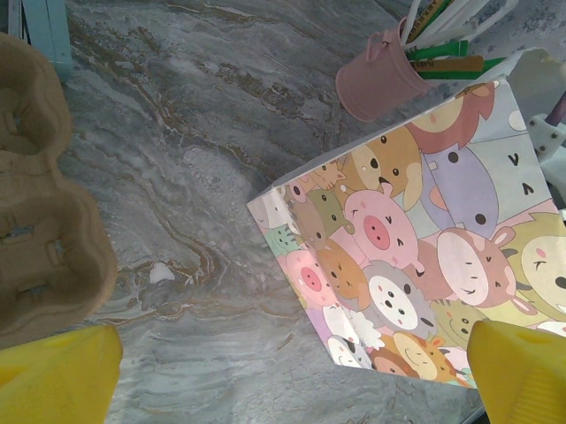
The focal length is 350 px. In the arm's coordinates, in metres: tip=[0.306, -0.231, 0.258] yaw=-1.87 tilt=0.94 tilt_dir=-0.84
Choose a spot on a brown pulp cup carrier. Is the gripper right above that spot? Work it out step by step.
Brown pulp cup carrier: at (57, 260)
Where the gripper would land: (124, 331)
Error right in the image ≈ -0.056 m
Error up in the image ≈ 0.052 m
Image right, in the arm's axes = (cos(yaw), sin(yaw)) = (cos(-1.87), sin(-1.87)) = (-0.295, -0.956)
Image up, in the arm's axes = (-sin(yaw), cos(yaw)) = (0.956, -0.295)
Move = error right × image right + error up × image up = -0.056 × (-0.295, -0.956) + 0.052 × (0.956, -0.295) = (0.066, 0.038) m
Goal = tip + move = (0.306, -0.231) + (0.066, 0.038) = (0.372, -0.193) m
Distance to move = √(0.066² + 0.038²) = 0.076 m
Lined up (within 0.02 m)? 0.076 ≥ 0.02, so no
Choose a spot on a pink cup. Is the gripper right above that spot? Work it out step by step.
Pink cup: at (380, 79)
Where the gripper would land: (124, 331)
Error right in the image ≈ 0.251 m
Error up in the image ≈ 0.307 m
Image right, in the arm's axes = (cos(yaw), sin(yaw)) = (cos(-1.87), sin(-1.87)) = (-0.295, -0.956)
Image up, in the arm's axes = (-sin(yaw), cos(yaw)) = (0.956, -0.295)
Move = error right × image right + error up × image up = 0.251 × (-0.295, -0.956) + 0.307 × (0.956, -0.295) = (0.219, -0.331) m
Goal = tip + move = (0.306, -0.231) + (0.219, -0.331) = (0.525, -0.562) m
Distance to move = √(0.219² + (-0.331)²) = 0.397 m
Lined up (within 0.02 m)? 0.397 ≥ 0.02, so no
